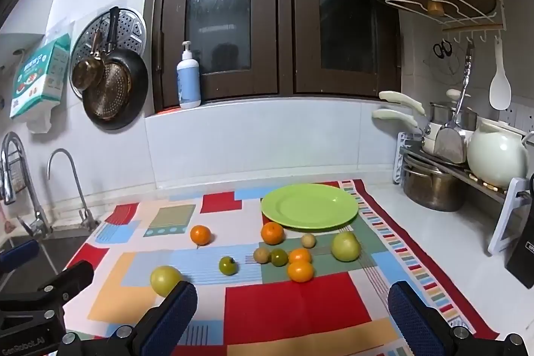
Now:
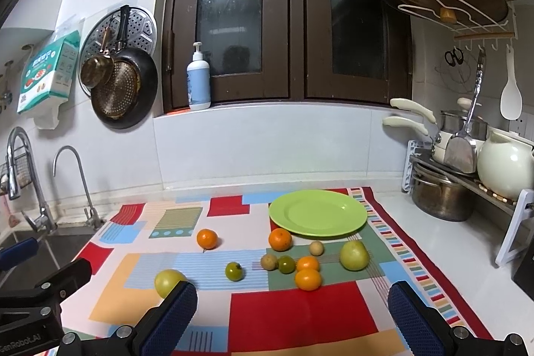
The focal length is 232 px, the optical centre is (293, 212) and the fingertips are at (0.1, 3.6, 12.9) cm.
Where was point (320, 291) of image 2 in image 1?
[312, 282]
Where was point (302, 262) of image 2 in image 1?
[294, 254]
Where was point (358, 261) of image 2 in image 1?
[349, 252]
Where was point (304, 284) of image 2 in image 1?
[297, 275]
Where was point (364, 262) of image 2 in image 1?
[356, 253]
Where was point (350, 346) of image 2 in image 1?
[344, 336]
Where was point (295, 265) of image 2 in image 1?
[288, 257]
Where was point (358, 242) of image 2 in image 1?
[350, 234]
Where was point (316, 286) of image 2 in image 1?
[308, 277]
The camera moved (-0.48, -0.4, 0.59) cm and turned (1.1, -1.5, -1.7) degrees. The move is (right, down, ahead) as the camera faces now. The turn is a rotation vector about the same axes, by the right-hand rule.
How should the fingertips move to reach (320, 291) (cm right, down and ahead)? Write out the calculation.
Same point in image 1: (312, 282)
Lens distortion: small
With the camera's turn undone = (312, 282) rotated by (-1.1, 1.5, 1.7) degrees = (316, 288)
Shift in x = 316 − 320 = -4 px, too small to triangulate
Estimated depth ≈ 32.5 cm
Right of the camera ≈ 4.0 cm
Down from the camera ≈ 11.4 cm
Offset = (right, down, depth) − fingertips = (4.0, 11.4, 32.5) − (0.1, 3.6, 12.9) = (3.9, 7.8, 19.6) cm
Between the fingers? no
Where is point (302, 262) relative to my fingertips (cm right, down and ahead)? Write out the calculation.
Same point in image 1: (294, 254)
Lens distortion: small
With the camera's turn undone = (294, 254) rotated by (-1.1, 1.5, 1.7) degrees = (299, 259)
Shift in x = 299 − 302 = -3 px, too small to triangulate
Estimated depth ≈ 34.8 cm
Right of the camera ≈ 1.5 cm
Down from the camera ≈ 7.5 cm
Offset = (right, down, depth) − fingertips = (1.5, 7.5, 34.8) − (0.1, 3.6, 12.9) = (1.4, 3.9, 21.9) cm
Between the fingers? no
